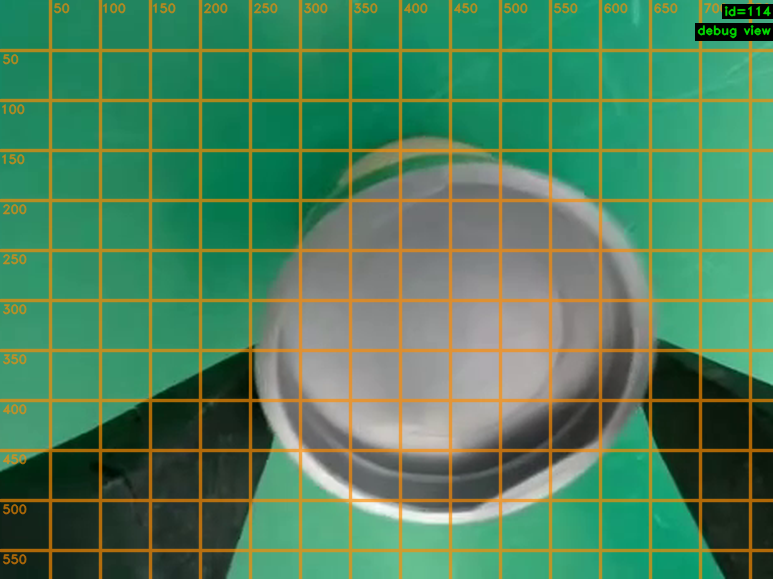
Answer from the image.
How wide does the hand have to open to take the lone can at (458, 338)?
64 mm

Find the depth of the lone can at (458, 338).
98 mm

